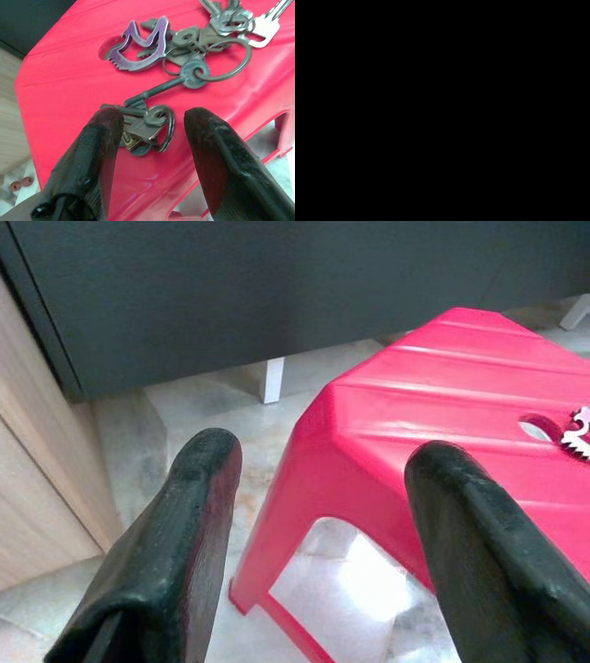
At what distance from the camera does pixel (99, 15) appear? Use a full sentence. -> From where the picture was taken, pixel (99, 15) is about 8.7 inches away.
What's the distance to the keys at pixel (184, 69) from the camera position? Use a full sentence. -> The keys at pixel (184, 69) sit 4.7 inches from the camera.
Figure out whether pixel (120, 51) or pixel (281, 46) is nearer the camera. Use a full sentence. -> Measured from the camera, the closer of pixel (281, 46) and pixel (120, 51) is pixel (281, 46).
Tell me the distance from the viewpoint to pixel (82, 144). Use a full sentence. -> The distance between the camera and pixel (82, 144) comes out to 2.5 inches.
